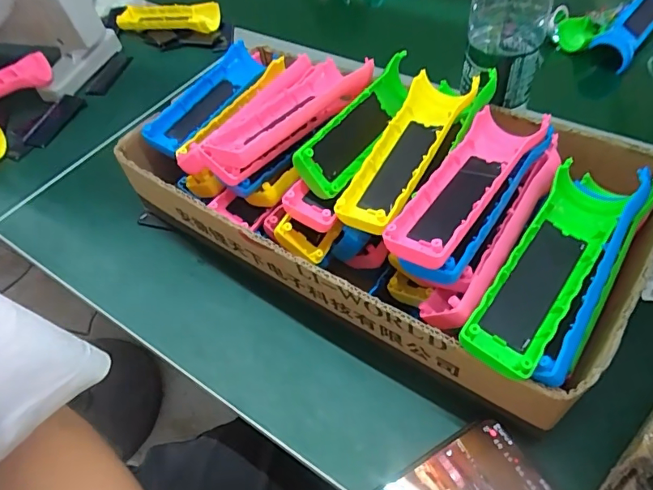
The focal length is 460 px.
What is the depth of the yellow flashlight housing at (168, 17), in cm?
68.8
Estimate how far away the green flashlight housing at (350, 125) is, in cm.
36.7
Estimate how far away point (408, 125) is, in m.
0.328
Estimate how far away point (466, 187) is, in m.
0.297
